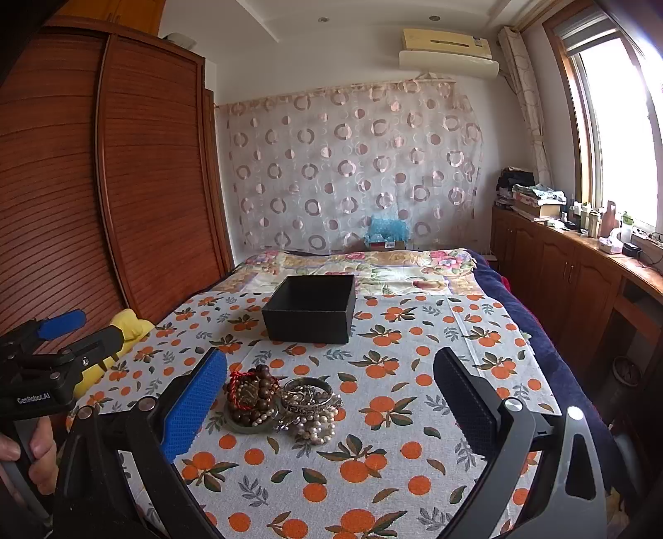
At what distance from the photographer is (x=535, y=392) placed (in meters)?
0.22

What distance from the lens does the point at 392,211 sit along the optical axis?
2.13 metres

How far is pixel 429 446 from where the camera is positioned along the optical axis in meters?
0.20

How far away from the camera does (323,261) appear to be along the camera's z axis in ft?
5.15

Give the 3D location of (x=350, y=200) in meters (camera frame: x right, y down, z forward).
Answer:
(0.173, -0.683, 2.135)

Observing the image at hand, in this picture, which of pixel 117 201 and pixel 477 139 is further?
pixel 477 139

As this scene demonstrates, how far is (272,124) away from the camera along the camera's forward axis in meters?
1.95

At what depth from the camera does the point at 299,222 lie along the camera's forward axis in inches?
89.66

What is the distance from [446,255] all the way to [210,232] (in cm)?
140.3

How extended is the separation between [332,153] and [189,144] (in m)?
1.24

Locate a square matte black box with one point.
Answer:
(309,311)

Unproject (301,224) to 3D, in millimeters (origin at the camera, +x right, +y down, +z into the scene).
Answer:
(-266, -496, 2282)

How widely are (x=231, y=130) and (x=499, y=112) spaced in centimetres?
250.1

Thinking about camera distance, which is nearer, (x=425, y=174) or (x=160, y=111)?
(x=160, y=111)

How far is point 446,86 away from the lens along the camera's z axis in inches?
60.95

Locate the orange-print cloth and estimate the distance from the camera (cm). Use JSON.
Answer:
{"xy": [373, 477], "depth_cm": 17.9}

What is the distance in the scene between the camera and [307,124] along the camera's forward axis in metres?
1.91

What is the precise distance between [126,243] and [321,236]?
1714 mm

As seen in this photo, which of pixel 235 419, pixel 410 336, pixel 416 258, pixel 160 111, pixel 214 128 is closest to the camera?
pixel 235 419
